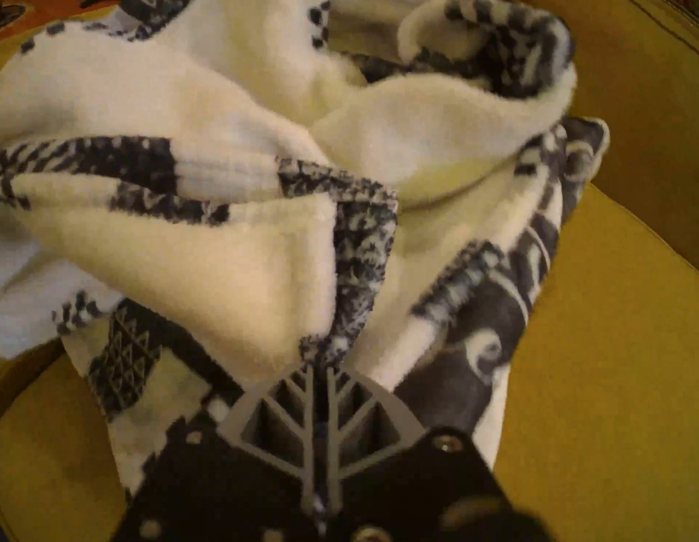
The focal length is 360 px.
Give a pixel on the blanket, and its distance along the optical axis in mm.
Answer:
(211, 194), 139 mm

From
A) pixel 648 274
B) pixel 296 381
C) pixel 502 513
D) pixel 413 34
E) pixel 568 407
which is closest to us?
pixel 502 513

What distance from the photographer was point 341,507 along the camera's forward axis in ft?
0.193

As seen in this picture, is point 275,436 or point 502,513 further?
point 275,436

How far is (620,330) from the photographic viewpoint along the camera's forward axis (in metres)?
0.308

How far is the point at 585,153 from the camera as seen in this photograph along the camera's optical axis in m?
0.235

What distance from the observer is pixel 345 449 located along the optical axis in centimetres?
8.1

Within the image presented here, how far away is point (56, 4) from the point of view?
2197 millimetres

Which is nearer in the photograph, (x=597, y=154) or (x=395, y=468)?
(x=395, y=468)

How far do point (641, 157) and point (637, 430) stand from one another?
37.1 centimetres

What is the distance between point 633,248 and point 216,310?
1.558 ft

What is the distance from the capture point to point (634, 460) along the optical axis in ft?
0.768

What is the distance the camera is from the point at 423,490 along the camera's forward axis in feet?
0.206

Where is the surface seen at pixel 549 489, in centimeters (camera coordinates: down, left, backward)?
(14.0, -13.1, -21.2)

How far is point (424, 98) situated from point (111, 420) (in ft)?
0.761

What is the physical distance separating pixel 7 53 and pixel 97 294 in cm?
58.1

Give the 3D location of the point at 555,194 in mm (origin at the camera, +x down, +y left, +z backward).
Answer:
(-47, -126, -214)

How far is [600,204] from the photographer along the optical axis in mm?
439
